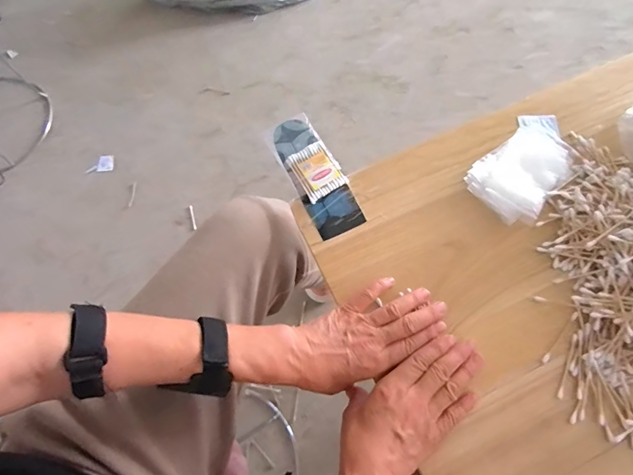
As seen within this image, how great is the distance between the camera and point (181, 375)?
323 millimetres

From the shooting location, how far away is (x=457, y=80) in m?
1.171

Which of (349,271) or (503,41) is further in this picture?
(503,41)

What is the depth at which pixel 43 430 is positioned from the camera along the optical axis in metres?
0.364

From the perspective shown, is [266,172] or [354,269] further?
[266,172]

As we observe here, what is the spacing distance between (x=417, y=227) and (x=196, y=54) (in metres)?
1.090

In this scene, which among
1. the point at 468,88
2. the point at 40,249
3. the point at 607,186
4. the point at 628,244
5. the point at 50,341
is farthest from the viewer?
the point at 468,88

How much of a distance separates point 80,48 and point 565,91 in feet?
4.563

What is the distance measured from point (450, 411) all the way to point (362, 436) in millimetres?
100

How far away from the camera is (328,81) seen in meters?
1.184

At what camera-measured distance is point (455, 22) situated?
4.128 ft

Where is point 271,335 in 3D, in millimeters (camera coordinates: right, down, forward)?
(-43, 92, 367)

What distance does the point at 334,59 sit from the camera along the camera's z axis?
47.52 inches

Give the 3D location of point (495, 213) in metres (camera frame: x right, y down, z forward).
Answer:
(0.215, -0.029, 0.465)

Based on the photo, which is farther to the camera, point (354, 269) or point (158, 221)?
point (158, 221)

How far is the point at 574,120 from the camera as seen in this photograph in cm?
52.0

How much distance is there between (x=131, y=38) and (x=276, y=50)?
47.7cm

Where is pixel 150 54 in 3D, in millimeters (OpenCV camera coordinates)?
(-538, -591, 1257)

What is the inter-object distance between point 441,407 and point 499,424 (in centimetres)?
6.6

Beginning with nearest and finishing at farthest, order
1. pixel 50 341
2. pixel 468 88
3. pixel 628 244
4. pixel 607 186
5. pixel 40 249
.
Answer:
pixel 50 341
pixel 628 244
pixel 607 186
pixel 40 249
pixel 468 88

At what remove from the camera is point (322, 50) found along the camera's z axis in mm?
1228

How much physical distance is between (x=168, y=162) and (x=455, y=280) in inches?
35.30

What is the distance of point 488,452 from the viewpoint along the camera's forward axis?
385mm
